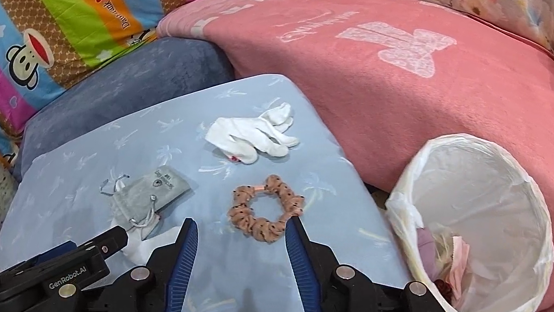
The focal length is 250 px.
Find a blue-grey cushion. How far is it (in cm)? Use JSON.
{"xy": [168, 68], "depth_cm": 67.8}
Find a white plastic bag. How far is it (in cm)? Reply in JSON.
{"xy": [457, 182], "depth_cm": 26.9}
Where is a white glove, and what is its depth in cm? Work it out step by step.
Pixel: (238, 136)
Endpoints: (214, 145), (287, 129)
Size in pixels = √((287 - 214)² + (145 - 129)²) = 75 px
Physical size ≈ 10.1 cm
Distance = focal length × physical size / size in pixels = 250 × 10.1 / 75 = 33.7 cm
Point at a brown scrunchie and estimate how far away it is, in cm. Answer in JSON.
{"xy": [263, 229], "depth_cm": 22.9}
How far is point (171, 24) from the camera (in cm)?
86.2
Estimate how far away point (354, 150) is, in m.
0.447
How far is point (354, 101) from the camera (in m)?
0.397
